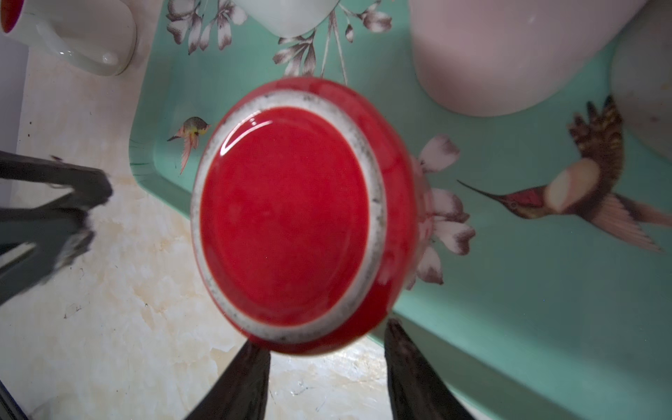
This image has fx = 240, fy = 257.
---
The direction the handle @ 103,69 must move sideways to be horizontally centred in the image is right.
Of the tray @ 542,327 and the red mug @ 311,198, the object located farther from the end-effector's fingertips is the tray.
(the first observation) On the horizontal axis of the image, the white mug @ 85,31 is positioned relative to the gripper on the left.
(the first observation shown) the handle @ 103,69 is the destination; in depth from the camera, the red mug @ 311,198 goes farther
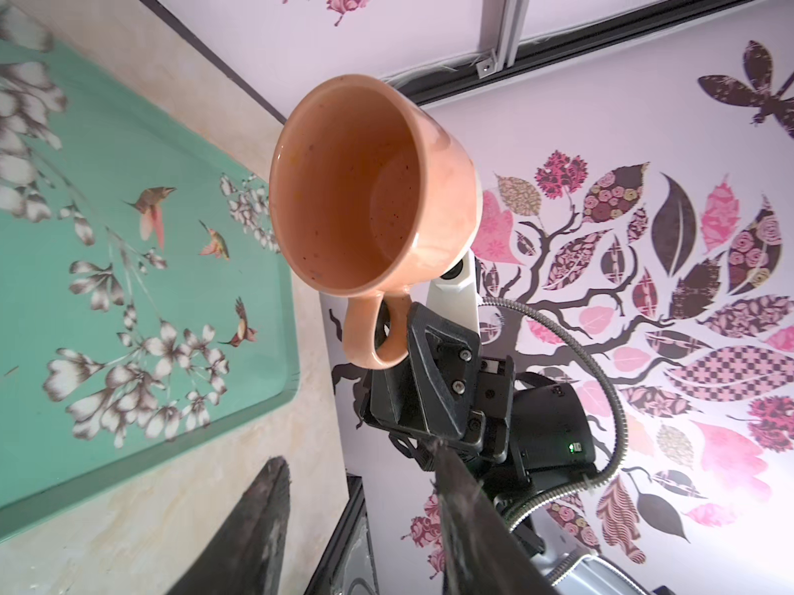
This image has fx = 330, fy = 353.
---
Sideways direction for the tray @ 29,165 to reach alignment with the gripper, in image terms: right.
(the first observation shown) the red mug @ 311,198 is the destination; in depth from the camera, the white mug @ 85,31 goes closer
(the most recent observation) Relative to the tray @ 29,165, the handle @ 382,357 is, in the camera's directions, 0.239 m right, 0.112 m down and 0.061 m back.
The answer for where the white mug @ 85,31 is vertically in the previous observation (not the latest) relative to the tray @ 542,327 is up.
